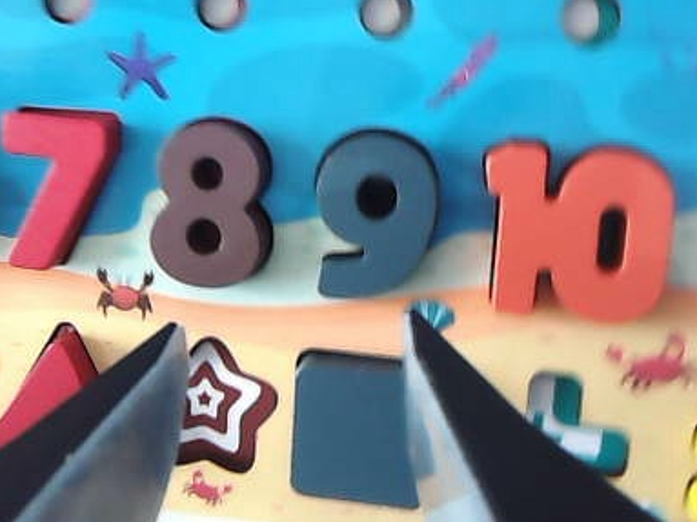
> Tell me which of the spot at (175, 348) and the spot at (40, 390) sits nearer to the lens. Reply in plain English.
Should be the spot at (175, 348).
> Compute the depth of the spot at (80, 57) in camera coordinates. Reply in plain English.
20.5 cm from the camera.
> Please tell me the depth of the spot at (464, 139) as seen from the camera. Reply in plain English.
Approximately 19.9 cm.
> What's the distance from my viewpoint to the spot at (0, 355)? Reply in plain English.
I'd say 22.7 cm.
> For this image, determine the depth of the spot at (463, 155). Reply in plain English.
20.0 cm.
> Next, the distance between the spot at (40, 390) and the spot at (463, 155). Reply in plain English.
About 12.5 cm apart.
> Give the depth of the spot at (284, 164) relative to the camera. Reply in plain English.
Roughly 20.5 cm.
